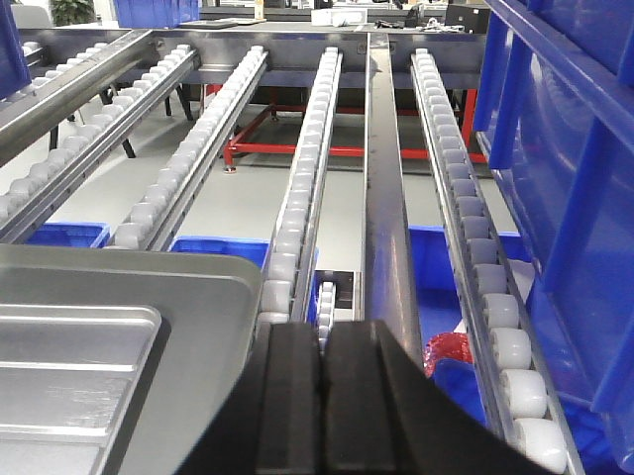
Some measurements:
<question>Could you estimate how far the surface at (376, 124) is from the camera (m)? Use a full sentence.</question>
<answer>The range from the camera to the surface at (376, 124) is 0.649 m.</answer>
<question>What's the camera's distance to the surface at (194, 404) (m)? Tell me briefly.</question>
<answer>The depth at the surface at (194, 404) is 0.281 m.</answer>
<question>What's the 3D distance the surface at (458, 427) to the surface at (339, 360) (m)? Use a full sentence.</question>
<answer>The segment joining the surface at (458, 427) and the surface at (339, 360) has a length of 0.028 m.</answer>
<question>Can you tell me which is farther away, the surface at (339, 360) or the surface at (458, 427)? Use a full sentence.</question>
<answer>Ranking the surface at (339, 360) and the surface at (458, 427) by depth, the farther comes out as the surface at (339, 360).</answer>
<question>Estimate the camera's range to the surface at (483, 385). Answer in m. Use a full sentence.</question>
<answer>The range from the camera to the surface at (483, 385) is 0.343 m.</answer>
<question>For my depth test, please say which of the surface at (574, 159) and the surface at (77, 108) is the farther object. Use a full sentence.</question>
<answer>Between the surface at (574, 159) and the surface at (77, 108), the greater distance from the camera belongs to the surface at (77, 108).</answer>
